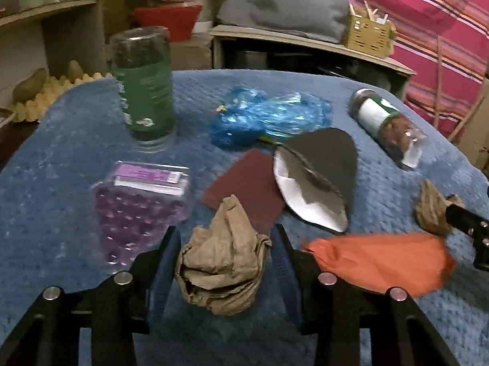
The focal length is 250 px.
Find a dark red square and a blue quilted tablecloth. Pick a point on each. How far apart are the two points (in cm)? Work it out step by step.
Dark red square: pixel (244, 192), depth ≈ 20.7 cm
Blue quilted tablecloth: pixel (35, 220), depth ≈ 17.6 cm
Offset in the image plane ≈ 19.1 cm
Depth offset = 20.7 − 17.6 = 3.1 cm
Total distance = √(offset in the image plane² + depth offset²) = √(19.1² + 3.1²) = 19.3 cm
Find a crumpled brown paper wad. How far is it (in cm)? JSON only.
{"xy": [222, 268], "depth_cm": 10.1}
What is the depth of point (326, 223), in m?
0.19
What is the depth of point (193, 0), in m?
0.79
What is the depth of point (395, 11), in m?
0.83
